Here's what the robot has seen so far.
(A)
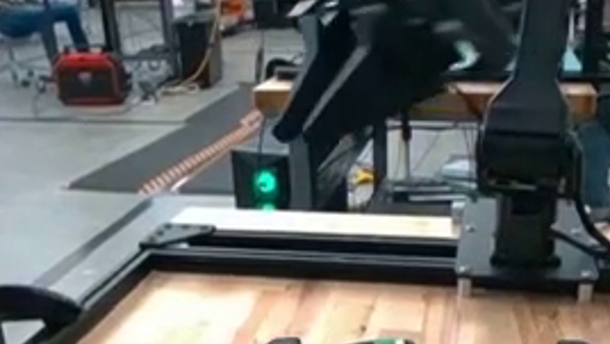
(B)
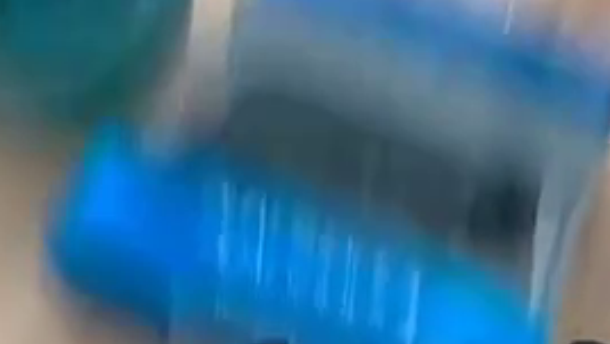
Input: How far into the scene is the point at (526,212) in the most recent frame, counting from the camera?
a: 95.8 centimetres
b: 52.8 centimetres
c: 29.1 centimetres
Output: c: 29.1 centimetres
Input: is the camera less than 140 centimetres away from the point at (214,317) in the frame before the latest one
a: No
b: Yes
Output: b: Yes
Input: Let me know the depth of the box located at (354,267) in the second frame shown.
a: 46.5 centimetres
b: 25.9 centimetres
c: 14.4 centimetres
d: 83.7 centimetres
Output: b: 25.9 centimetres
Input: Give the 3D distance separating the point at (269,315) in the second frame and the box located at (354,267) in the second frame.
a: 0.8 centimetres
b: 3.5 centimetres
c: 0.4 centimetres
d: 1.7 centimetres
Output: b: 3.5 centimetres
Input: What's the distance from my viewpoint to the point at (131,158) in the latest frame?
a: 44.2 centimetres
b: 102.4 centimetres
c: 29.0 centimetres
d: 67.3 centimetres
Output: c: 29.0 centimetres
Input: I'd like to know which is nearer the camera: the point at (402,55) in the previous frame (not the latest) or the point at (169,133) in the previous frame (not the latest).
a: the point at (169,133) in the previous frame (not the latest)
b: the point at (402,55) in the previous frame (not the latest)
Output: b: the point at (402,55) in the previous frame (not the latest)
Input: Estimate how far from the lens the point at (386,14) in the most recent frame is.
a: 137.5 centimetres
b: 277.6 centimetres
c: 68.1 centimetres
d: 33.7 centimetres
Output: d: 33.7 centimetres
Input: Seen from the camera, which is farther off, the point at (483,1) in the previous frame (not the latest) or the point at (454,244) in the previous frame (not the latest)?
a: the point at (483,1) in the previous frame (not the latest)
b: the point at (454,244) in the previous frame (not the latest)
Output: b: the point at (454,244) in the previous frame (not the latest)
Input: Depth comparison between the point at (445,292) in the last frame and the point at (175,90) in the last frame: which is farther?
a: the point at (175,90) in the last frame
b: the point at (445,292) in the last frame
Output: a: the point at (175,90) in the last frame
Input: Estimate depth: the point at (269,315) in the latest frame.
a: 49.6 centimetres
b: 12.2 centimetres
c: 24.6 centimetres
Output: c: 24.6 centimetres
